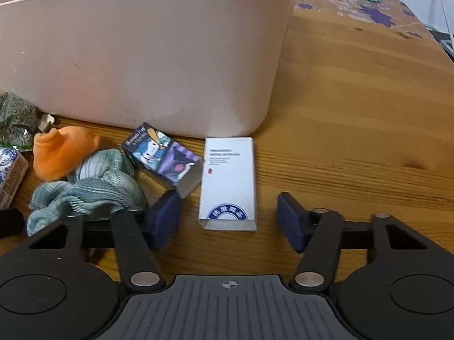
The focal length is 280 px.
Q1. Would the orange cloth near column 59, row 151 have to move leftward in the picture to reach its centre?
A1. No.

Q2. Which half, bottom or top, does the dark printed box near column 153, row 152 occupy after the frame is given a three-quarter turn clockwise?
A2. Bottom.

Q3. If the dark printed box near column 153, row 152 were pushed a little toward the right edge of the frame, would it get farther from the centre?
A3. No.

